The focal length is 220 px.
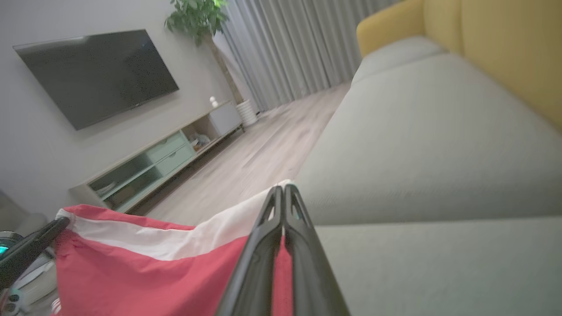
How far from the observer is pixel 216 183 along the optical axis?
6.168 ft

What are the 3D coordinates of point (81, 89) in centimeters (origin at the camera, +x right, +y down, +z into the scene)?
(-175.5, -75.4, 182.1)

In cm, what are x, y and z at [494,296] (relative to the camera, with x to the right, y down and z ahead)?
(19.3, 10.9, 18.5)

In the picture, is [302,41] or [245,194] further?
[302,41]

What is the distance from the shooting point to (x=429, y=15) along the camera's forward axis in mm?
1627

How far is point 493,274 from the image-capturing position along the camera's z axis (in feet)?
0.661

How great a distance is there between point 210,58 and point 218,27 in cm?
53.2

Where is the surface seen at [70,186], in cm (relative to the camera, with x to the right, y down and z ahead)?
(-178.4, 9.3, 176.5)

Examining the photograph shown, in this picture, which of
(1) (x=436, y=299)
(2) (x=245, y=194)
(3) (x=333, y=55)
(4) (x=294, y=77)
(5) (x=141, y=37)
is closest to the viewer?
(1) (x=436, y=299)

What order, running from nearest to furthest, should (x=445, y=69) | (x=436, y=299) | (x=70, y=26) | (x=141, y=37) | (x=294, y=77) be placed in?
1. (x=436, y=299)
2. (x=445, y=69)
3. (x=70, y=26)
4. (x=141, y=37)
5. (x=294, y=77)

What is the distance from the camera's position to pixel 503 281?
192 mm

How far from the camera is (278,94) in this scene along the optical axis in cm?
381.2

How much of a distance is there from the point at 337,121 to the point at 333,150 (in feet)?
0.866

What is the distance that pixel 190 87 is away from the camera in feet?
9.504

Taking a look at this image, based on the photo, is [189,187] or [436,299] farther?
[189,187]

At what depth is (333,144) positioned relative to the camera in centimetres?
64.8

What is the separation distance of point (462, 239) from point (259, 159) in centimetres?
176.5

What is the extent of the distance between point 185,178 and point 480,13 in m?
2.536

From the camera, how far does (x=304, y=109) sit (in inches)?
112.63

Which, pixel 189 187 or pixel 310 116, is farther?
pixel 310 116

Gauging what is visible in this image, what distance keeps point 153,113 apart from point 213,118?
0.664 metres

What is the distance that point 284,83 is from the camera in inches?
144.36

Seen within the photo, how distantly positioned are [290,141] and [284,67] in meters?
2.103
